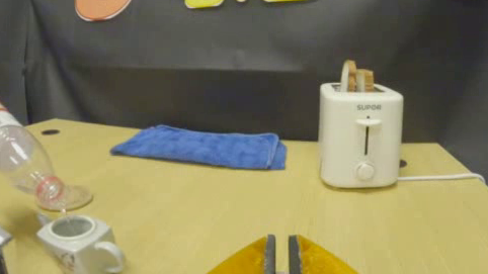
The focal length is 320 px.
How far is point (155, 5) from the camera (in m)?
0.798
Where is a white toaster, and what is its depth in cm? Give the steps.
Location: (358, 137)
Edges: (318, 134), (401, 137)
Size in pixels = √((401 - 318)² + (137 - 134)²) = 83 px
True size ≈ 12.8 cm
Depth = focal length × true size / size in pixels = 320 × 12.8 / 83 = 49.3 cm
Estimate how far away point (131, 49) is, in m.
0.818
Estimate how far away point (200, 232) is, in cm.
34.5
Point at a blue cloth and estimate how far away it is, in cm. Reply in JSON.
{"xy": [219, 150], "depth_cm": 63.2}
